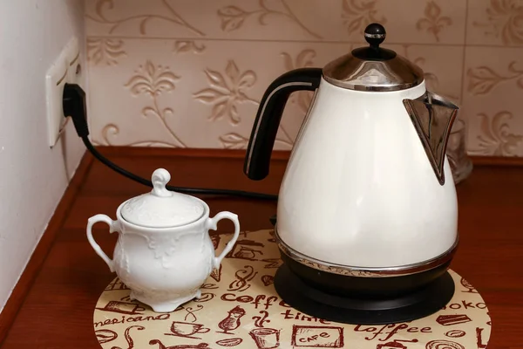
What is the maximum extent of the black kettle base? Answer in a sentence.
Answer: Based on the photo, the length of the black kettle base is estimated at 15 cm.
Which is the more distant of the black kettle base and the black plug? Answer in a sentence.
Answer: When the black kettle base and the black plug are compared by camera distance, the farther is the black plug.
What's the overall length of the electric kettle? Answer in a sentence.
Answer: Based on the photo, the length of the electric kettle is estimated at 25 cm.
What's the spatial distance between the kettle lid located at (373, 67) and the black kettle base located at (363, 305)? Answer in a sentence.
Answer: The direct distance between the kettle lid located at (373, 67) and the black kettle base located at (363, 305) works out to 21 cm.
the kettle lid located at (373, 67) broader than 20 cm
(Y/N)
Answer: N.
